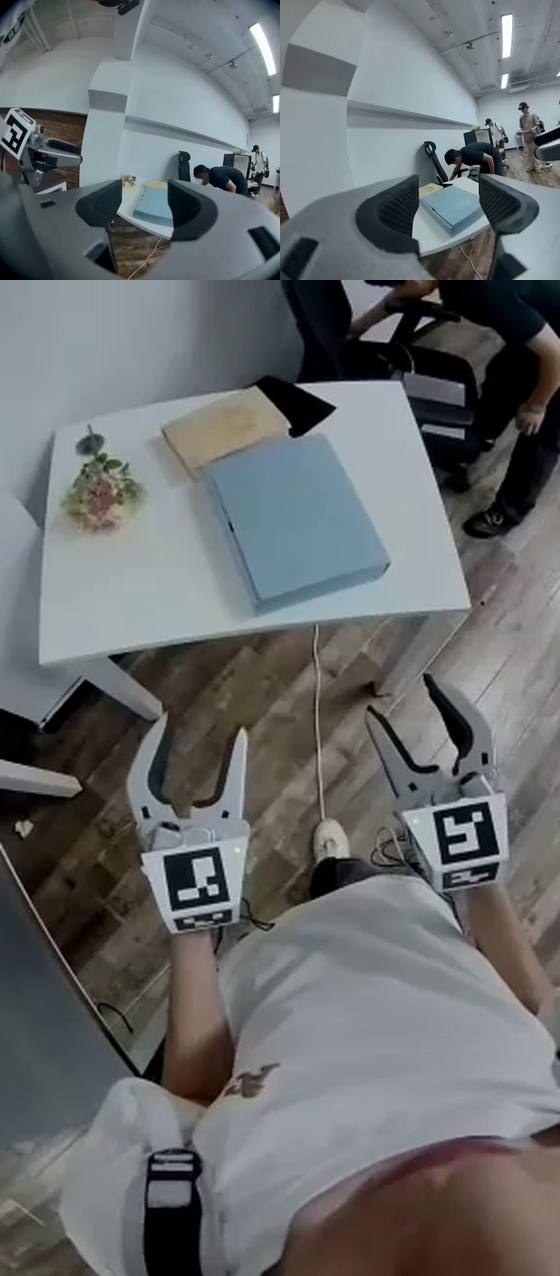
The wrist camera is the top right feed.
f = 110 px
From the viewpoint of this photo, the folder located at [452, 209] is 1.5 ft away.
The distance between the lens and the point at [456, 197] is 1.8 ft.
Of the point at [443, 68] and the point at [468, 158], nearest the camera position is the point at [468, 158].
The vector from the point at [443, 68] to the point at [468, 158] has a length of 6.7 ft.
